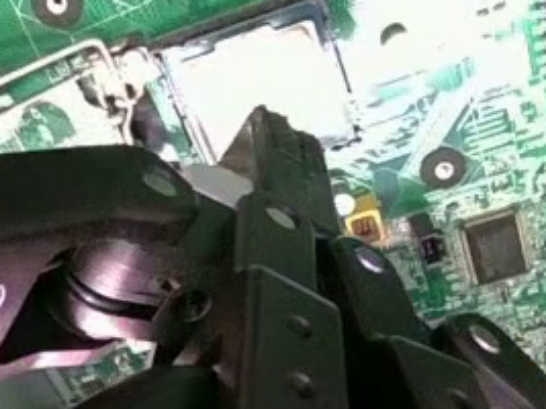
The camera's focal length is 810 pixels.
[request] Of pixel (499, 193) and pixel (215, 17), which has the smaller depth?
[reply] pixel (215, 17)
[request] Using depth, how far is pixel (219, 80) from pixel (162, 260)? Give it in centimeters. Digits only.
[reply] 9.0
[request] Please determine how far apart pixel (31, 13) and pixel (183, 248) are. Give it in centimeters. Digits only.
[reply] 10.2
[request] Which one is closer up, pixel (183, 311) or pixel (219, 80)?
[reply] pixel (183, 311)
